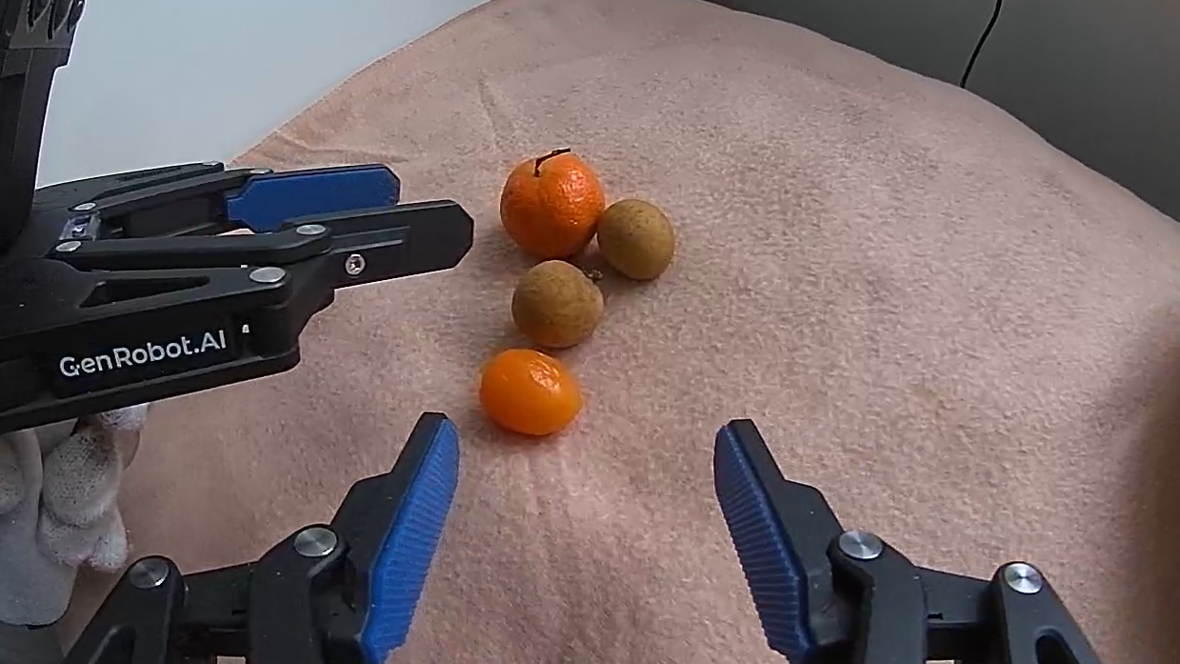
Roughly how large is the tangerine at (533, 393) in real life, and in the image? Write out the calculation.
True size ≈ 2.9 cm
Edge pixels: (481, 376), (580, 409)
Apparent size = sqrt((580 - 481)^2 + (409 - 376)^2) = 104 px
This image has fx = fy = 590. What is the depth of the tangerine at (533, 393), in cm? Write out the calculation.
Depth = focal length * true size / apparent size = 590 * 2.9 / 104 = 16.5 cm
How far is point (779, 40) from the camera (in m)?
0.278
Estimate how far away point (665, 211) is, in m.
0.215
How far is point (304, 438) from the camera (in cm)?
17.4
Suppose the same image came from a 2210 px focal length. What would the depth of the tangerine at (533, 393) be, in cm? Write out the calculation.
Depth = focal length * true size / apparent size = 2210 * 2.9 / 104 = 61.6 cm
